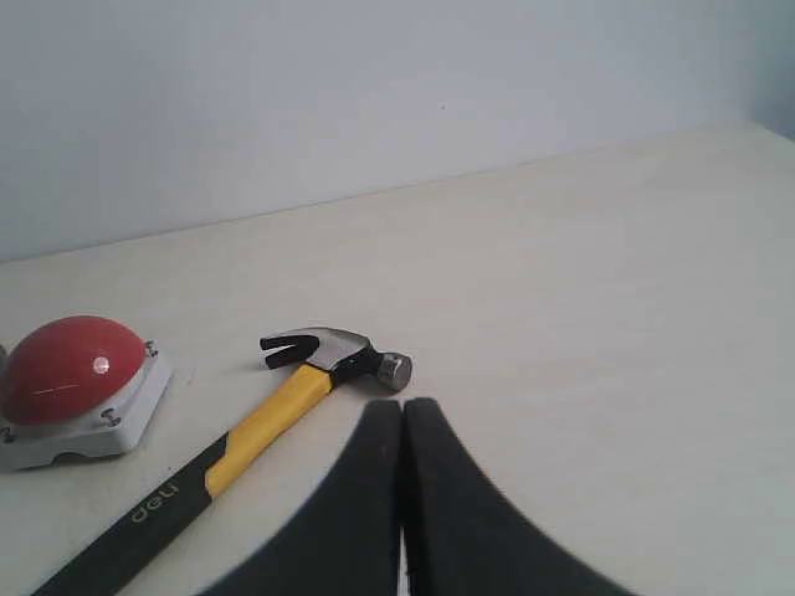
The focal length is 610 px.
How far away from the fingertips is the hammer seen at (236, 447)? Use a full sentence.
Measured from the fingertips, the hammer seen at (236, 447) is 264 mm away.
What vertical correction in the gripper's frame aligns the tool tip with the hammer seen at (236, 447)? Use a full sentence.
For the arm to point straight at the hammer seen at (236, 447), its up/down shift in the gripper's frame is 146 mm down.
